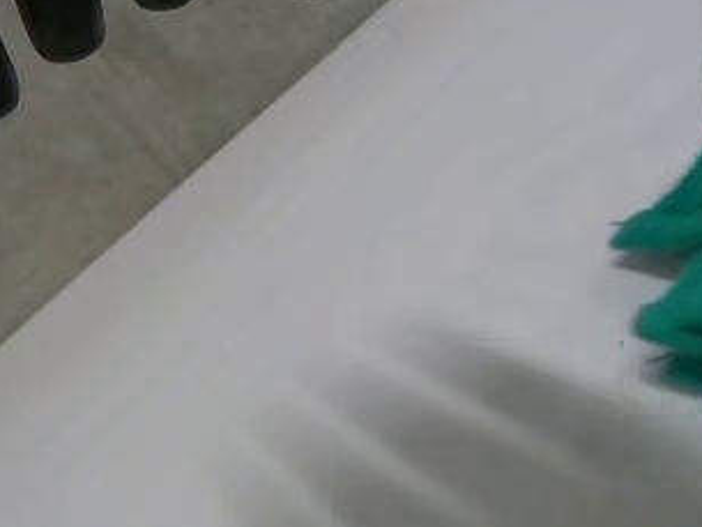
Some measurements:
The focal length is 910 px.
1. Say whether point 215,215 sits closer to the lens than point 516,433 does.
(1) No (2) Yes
(1) No
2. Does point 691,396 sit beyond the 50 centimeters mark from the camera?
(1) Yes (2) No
(2) No
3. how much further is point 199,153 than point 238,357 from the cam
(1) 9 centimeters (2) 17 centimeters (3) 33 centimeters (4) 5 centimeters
(3) 33 centimeters
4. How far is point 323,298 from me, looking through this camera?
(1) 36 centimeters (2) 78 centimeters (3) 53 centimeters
(1) 36 centimeters
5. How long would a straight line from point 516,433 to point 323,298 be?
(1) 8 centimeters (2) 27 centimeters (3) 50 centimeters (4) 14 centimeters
(4) 14 centimeters
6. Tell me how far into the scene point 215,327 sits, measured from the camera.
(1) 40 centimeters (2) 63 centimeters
(1) 40 centimeters
